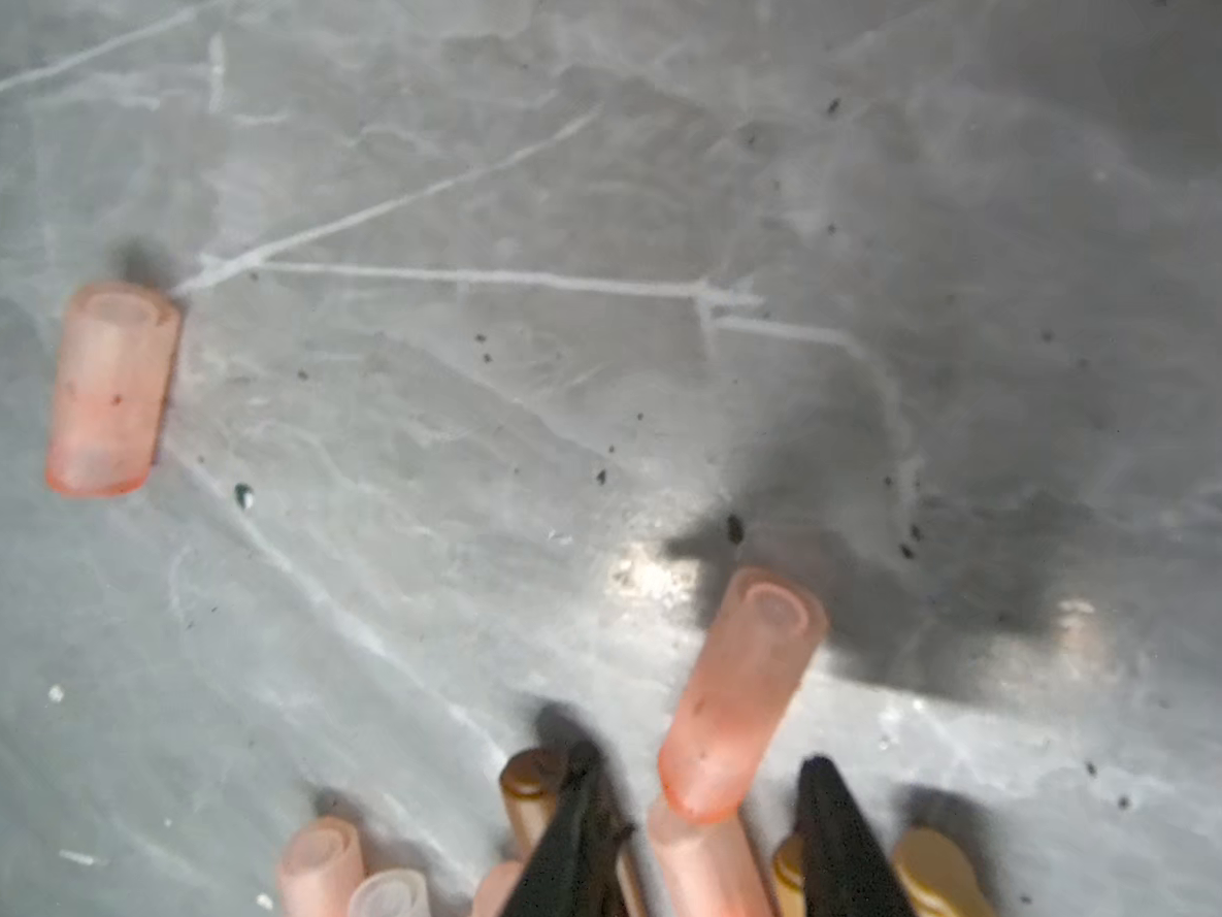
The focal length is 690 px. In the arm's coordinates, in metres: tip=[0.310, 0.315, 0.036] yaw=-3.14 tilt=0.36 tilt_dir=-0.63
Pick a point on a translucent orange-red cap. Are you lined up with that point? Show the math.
Translucent orange-red cap: at (740, 690)
Spot straight below the gripper: (704, 757)
Gap right in the image ~ 0.005 m
Gap up in the image ~ 0.009 m
Image right, in the arm's axes = (cos(yaw), sin(yaw)) = (cos(-3.14), sin(-3.14)) = (-1.000, -0.002)
Image up, in the arm's axes = (-sin(yaw), cos(yaw)) = (0.002, -1.000)
Move = gap right * image right + gap up * image up = 0.005 * (-1.000, -0.002) + 0.009 * (0.002, -1.000) = (-0.005, -0.009) m
New position = tip + move = (0.310, 0.315) + (-0.005, -0.009) = (0.305, 0.306) m
Length of the move = sqrt((-0.005)**2 + (-0.009)**2) = 0.010 m
Lined up (within 0.02 m)? 0.010 < 0.02, so yes
